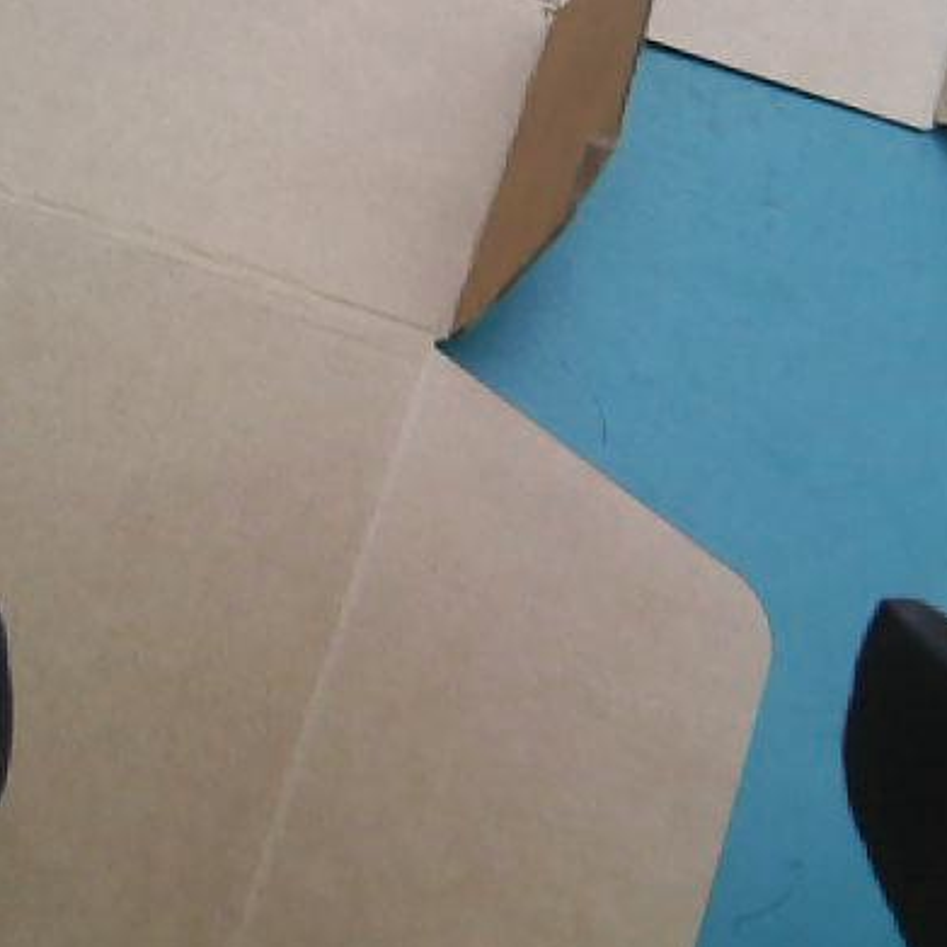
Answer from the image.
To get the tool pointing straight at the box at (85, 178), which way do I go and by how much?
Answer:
Left 8.7 cm; up 0.9 cm
